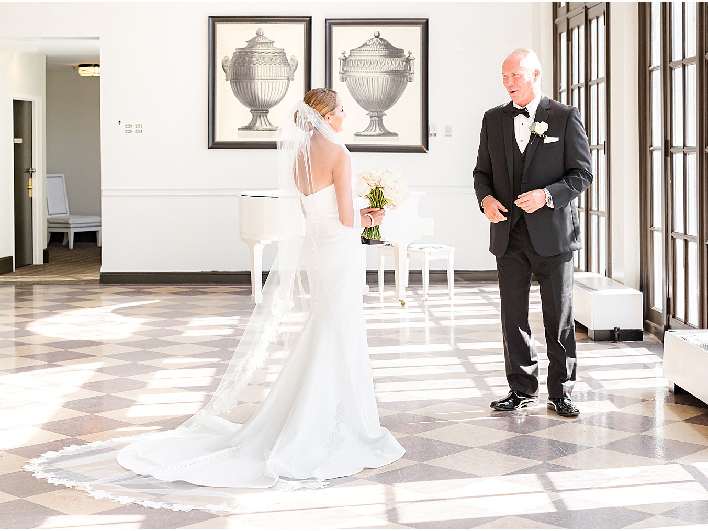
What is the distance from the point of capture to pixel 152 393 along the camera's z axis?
460 cm

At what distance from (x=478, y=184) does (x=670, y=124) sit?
7.63 feet

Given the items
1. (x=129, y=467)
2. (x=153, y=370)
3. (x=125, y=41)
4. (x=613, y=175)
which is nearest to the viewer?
(x=129, y=467)

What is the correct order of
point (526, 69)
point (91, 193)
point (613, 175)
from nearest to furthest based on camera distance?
point (526, 69) < point (613, 175) < point (91, 193)

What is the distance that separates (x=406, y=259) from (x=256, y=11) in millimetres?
3421

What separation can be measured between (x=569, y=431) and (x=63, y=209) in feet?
38.1

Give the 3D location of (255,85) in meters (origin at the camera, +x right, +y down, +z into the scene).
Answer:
(-1.09, -1.98, 9.21)

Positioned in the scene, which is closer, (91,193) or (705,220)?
(705,220)

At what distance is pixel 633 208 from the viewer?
6.48 m

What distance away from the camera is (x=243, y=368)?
12.3 feet

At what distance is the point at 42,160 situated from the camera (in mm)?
11186

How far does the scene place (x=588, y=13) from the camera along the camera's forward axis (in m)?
7.53

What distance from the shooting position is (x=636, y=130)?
21.0 ft

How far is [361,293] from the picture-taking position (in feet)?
12.0

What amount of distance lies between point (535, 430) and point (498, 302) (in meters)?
4.14

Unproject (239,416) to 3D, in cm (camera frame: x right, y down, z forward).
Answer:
(-53, 70, 387)

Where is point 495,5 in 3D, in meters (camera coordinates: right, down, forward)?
(1.55, -2.86, 9.20)

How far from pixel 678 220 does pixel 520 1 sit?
168 inches

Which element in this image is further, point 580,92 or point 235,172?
point 235,172

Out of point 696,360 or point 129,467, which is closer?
point 129,467

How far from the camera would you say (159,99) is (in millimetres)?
9281

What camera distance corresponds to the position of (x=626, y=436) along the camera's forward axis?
3.78 m

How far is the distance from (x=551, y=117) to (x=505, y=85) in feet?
0.90
